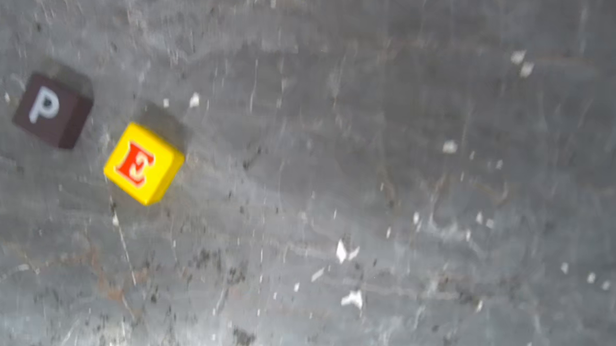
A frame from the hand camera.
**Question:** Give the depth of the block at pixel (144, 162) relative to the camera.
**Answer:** 0.177 metres

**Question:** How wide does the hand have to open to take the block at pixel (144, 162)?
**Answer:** 0.032 metres

